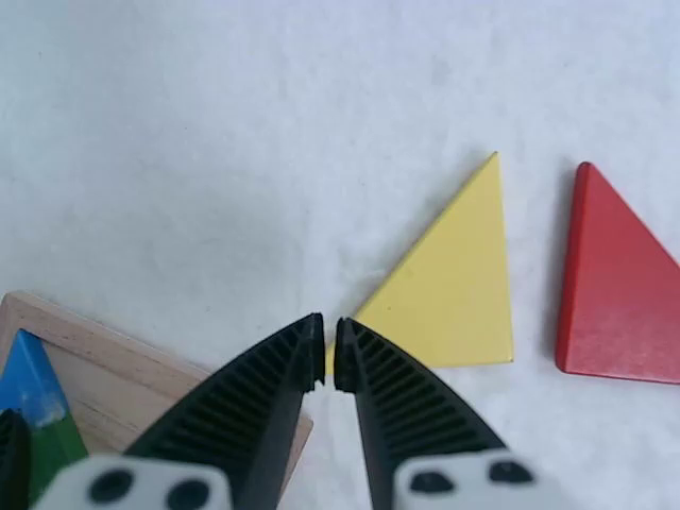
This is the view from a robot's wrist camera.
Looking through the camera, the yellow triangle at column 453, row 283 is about 164 millimeters away.
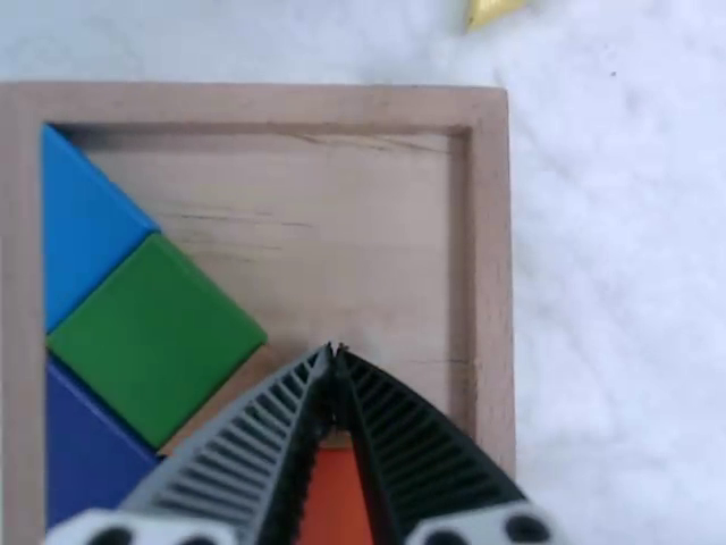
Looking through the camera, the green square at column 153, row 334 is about 112 millimeters away.
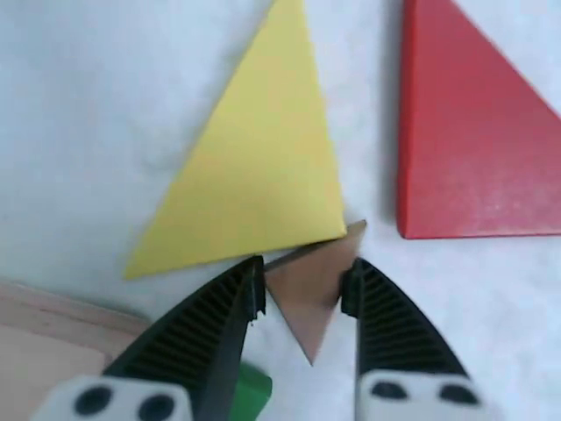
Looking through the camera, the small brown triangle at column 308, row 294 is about 121 millimeters away.
